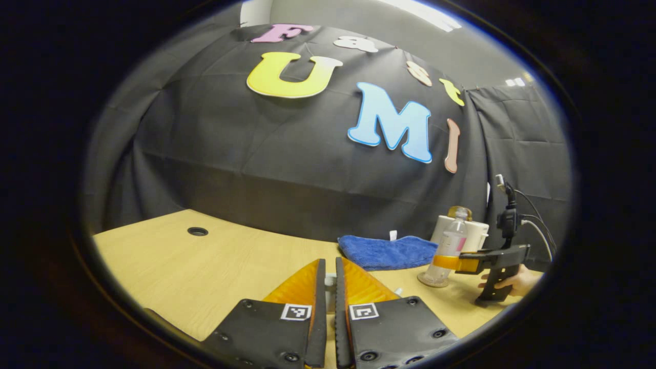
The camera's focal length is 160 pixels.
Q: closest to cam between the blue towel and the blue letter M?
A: The blue towel
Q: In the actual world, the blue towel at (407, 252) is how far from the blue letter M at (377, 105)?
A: 60.3 cm
